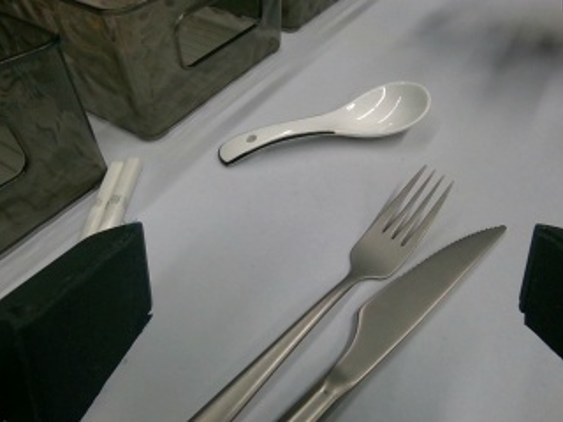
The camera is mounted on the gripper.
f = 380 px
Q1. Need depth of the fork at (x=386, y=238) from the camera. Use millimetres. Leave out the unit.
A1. 188

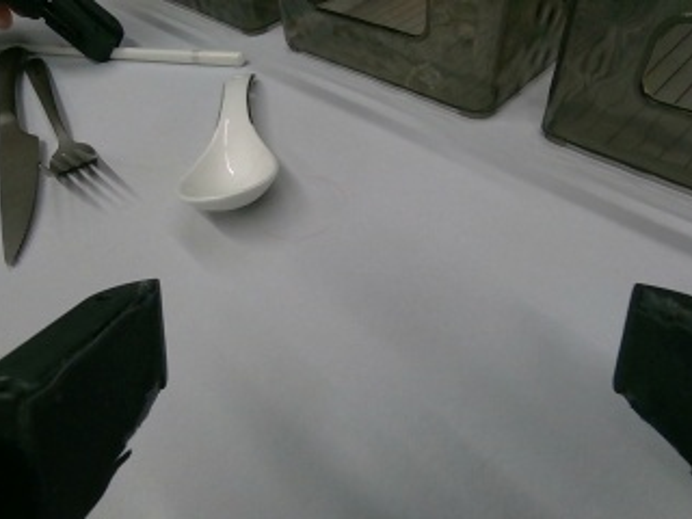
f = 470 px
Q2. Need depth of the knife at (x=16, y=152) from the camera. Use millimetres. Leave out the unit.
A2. 249

